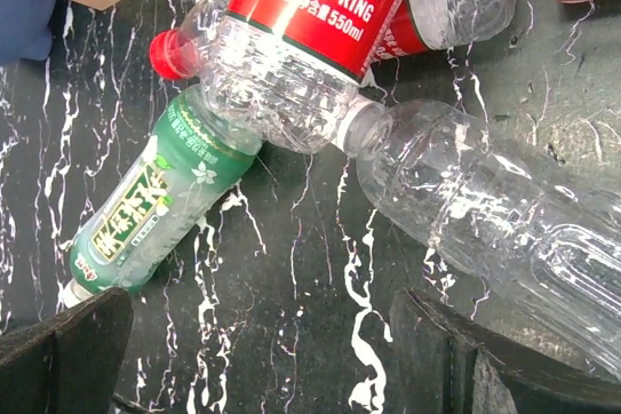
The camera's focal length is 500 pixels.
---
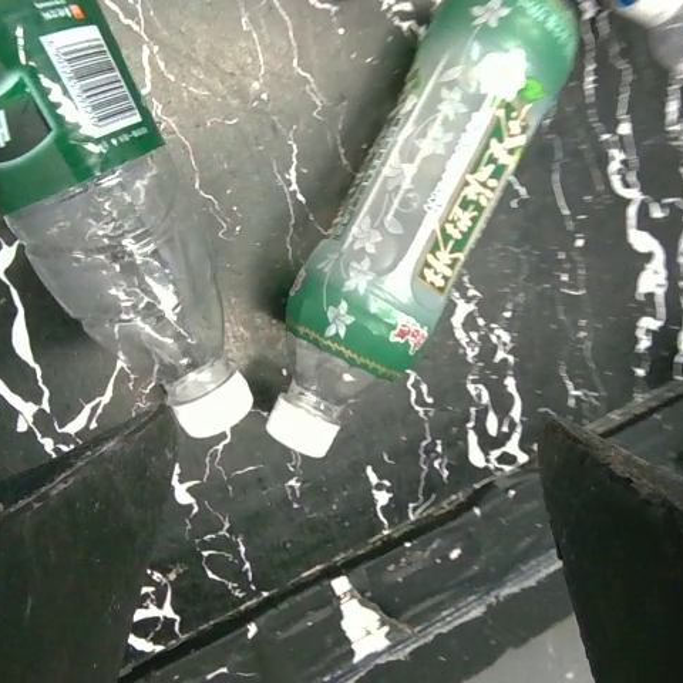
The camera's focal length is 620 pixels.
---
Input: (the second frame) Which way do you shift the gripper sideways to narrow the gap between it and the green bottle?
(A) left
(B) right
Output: B
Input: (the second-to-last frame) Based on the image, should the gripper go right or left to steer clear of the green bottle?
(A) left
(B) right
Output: B
